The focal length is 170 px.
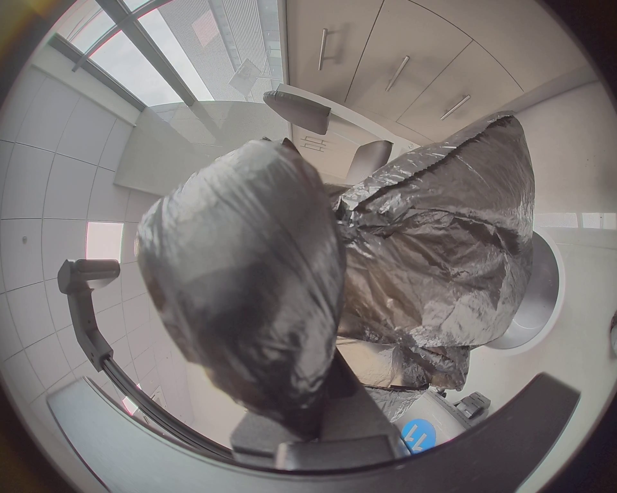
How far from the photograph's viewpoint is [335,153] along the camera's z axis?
3.070 ft

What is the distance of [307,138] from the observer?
850 millimetres

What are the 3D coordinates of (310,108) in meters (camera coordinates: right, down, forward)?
(0.007, -0.347, 0.344)

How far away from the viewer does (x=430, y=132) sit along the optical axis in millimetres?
493

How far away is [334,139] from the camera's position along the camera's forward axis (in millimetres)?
789

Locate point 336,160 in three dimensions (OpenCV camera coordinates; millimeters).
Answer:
(193, -573, 1030)

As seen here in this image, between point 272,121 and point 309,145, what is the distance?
0.572 meters

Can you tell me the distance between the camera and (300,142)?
35.88 inches

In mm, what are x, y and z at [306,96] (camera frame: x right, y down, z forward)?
(-4, -376, 328)

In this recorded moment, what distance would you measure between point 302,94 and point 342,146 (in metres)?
0.583

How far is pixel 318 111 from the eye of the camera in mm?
349

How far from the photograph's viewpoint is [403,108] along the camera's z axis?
0.444 metres

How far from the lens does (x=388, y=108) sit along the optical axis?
1.553ft

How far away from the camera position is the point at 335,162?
1.065 meters
